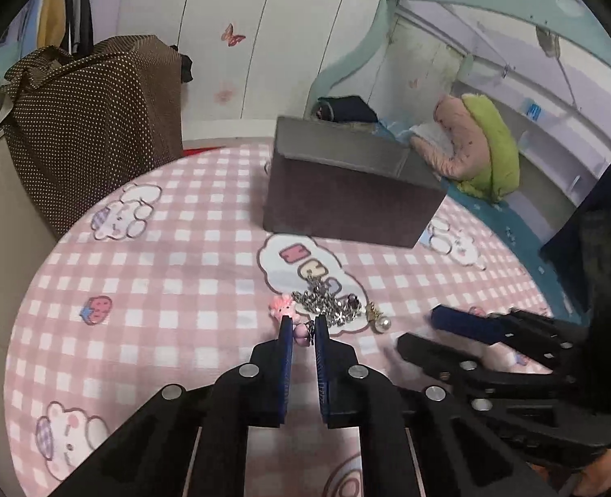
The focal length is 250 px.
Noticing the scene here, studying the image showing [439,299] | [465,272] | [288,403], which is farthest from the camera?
[465,272]

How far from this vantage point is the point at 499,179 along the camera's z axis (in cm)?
106.8

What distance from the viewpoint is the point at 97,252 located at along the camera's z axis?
5.85 inches

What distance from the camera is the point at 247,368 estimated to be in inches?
3.07

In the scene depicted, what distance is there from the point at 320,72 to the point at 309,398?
1570 millimetres

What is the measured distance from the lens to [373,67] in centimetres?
126.5

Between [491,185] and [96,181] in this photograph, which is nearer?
[96,181]

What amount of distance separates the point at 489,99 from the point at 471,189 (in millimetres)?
866

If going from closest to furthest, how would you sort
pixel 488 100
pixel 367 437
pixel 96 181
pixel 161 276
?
pixel 367 437 → pixel 161 276 → pixel 96 181 → pixel 488 100

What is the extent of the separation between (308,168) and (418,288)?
130 millimetres

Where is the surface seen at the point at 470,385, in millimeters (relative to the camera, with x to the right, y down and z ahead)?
(76, 62, 84)

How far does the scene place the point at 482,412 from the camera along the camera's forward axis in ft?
0.208

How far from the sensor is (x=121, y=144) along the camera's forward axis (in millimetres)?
467

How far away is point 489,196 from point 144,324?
1.627 m

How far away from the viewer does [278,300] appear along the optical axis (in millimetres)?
159

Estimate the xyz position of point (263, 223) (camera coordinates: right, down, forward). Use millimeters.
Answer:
(-33, -20, 201)

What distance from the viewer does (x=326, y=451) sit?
0.098m

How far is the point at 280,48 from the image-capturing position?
1.049 m

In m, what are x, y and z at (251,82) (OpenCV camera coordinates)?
(-0.292, -0.918, 1.150)

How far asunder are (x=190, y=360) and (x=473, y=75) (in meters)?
2.326

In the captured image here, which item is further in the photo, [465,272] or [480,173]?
[480,173]

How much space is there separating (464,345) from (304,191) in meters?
0.172

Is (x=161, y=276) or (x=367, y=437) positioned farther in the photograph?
(x=161, y=276)
